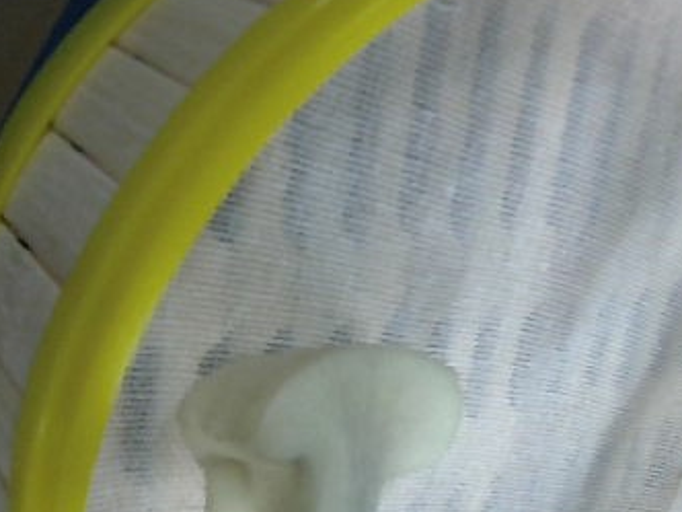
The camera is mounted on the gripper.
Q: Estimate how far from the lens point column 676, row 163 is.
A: ~23.7 cm
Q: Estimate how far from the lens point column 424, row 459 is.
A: ~21.7 cm
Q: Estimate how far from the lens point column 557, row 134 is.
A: ~22.0 cm
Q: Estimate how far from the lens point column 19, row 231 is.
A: ~16.4 cm
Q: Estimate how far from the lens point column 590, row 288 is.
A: ~24.6 cm
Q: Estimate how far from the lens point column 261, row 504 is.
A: ~18.7 cm
